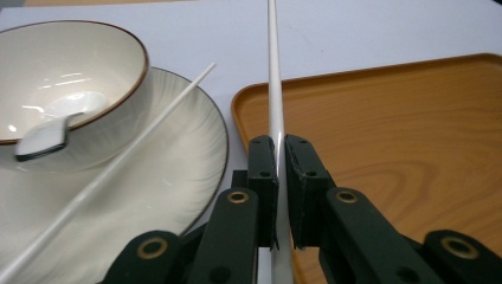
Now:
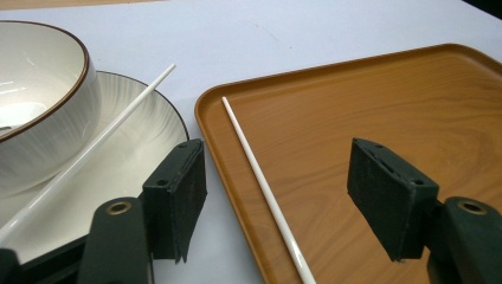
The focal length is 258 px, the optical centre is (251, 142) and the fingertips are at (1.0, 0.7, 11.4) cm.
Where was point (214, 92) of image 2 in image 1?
[249, 91]
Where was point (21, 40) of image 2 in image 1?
[91, 38]
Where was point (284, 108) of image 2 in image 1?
[314, 109]
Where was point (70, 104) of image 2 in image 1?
[134, 96]
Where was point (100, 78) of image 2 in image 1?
[152, 73]
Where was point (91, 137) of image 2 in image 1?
[145, 125]
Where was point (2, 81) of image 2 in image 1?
[72, 71]
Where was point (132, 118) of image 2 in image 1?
[176, 111]
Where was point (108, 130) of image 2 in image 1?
[158, 120]
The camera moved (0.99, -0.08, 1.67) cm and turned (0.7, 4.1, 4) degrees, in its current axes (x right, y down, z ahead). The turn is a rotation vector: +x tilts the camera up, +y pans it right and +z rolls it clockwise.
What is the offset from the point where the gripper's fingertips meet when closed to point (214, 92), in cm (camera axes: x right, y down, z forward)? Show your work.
In image 1: (249, 91)
Lens distortion: small
Without the rotation = (249, 91) rotated by (-0.7, -4.1, -4) degrees = (227, 95)
Disparity in x = 227 - 214 = 13 px
Pixels from centre = 227 - 251 = -24 px
Depth = (focal length * move right - pixels from centre * move ahead) / disparity = (258 * 0.99 - (-24) * 1.67) / 13 = (255.42 - (-40.08)) / 13 = 295.5 / 13 = 22.7 cm
Right of the camera = (x - centre x) * depth / focal length = (214 - 251) * 22.7 / 258 = -3.3 cm
Down from the camera = (y - centre y) * depth / focal length = (92 - 142) * 22.7 / 258 = -4.4 cm
From the fingertips = (right, down, depth) - fingertips = (-3.3, -4.4, 22.7) - (1.0, 0.7, 11.4) = (-4.3, -5.1, 11.3) cm
Is that point where the fingertips would close? no
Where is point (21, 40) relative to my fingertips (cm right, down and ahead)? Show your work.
In image 1: (91, 38)
Lens distortion: small
Without the rotation = (91, 38) rotated by (-0.7, -4.1, -4) degrees = (58, 49)
Disparity in x = 58 - 21 = 37 px
Pixels from centre = 58 - 251 = -193 px
Depth = (focal length * move right - pixels from centre * move ahead) / disparity = (258 * 0.99 - (-193) * 1.67) / 37 = (255.42 - (-322.31)) / 37 = 577.73 / 37 = 15.6 cm
Right of the camera = (x - centre x) * depth / focal length = (21 - 251) * 15.6 / 258 = -13.9 cm
Down from the camera = (y - centre y) * depth / focal length = (40 - 142) * 15.6 / 258 = -6.2 cm
From the fingertips = (right, down, depth) - fingertips = (-13.9, -6.2, 15.6) - (1.0, 0.7, 11.4) = (-14.9, -6.9, 4.2) cm
Is that point where the fingertips would close? no
